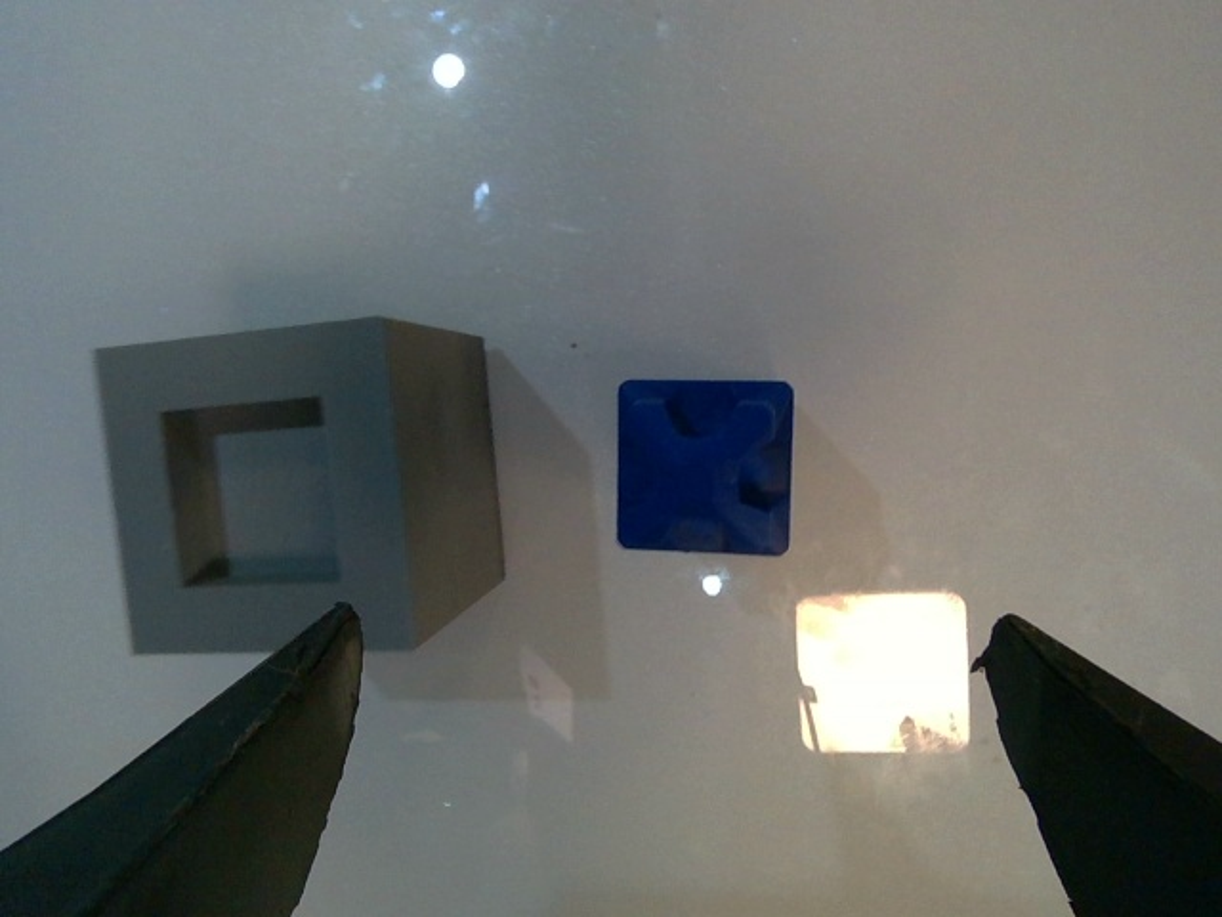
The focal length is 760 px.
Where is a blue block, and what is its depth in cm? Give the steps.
Location: (705, 469)
Endpoints: (617, 469), (791, 469)
Span in pixels = 791 - 617 = 174 px
Actual span ≈ 4.2 cm
Depth = focal length · actual span / span in pixels = 760 · 4.2 / 174 = 18.3 cm
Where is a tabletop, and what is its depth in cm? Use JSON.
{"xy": [917, 230], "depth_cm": 24.5}
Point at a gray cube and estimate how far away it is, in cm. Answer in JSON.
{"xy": [296, 488], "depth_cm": 22.0}
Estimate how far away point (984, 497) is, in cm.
25.0
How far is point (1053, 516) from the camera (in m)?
0.247
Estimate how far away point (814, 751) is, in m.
0.267
